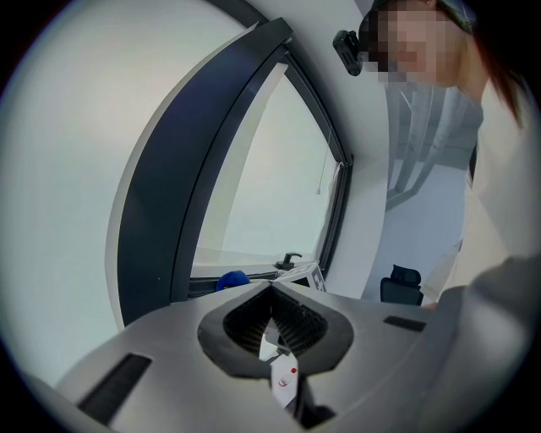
Quick sanity check: the spot at column 366, row 158 more than 2000 mm out from the camera? no
Compute the depth of the spot at column 283, row 157 in camera coordinates. (in millimeters) I'd say 425 mm.
What is the distance between the camera and the spot at column 320, row 128? (in millimeters) The spot at column 320, row 128 sits about 562 mm away.
Which is farther out, the spot at column 340, row 118 or the spot at column 192, row 290? The spot at column 340, row 118 lies farther out.
